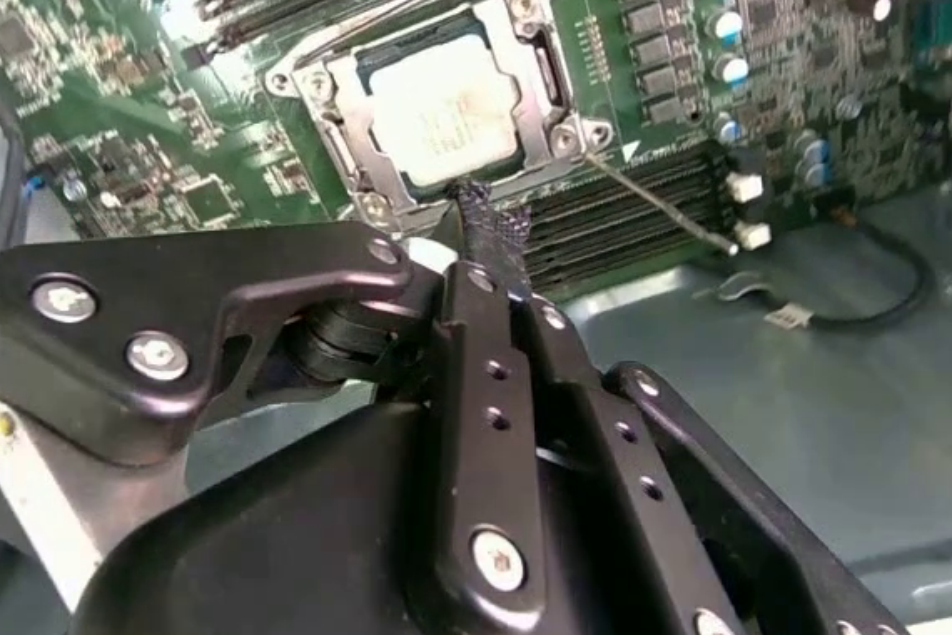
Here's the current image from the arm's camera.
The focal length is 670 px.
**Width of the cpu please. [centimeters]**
Roughly 4.8 cm.

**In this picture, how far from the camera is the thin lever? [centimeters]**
Roughly 23.9 cm.

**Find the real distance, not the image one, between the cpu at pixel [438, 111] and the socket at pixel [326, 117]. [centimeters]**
Roughly 3.7 cm.

